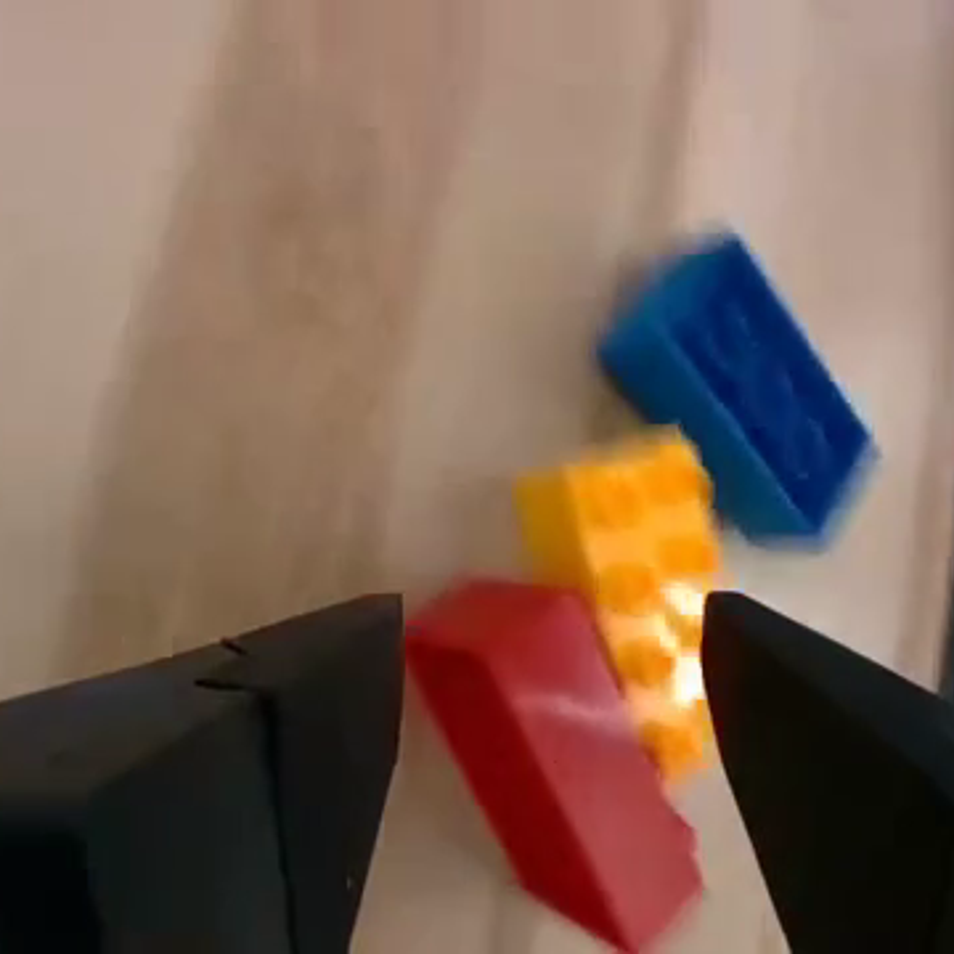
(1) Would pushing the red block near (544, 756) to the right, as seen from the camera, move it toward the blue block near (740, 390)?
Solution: Yes.
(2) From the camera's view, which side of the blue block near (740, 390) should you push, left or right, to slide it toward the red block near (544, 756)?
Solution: Right.
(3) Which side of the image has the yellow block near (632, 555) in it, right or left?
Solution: Right.
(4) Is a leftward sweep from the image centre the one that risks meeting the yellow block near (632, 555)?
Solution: No.
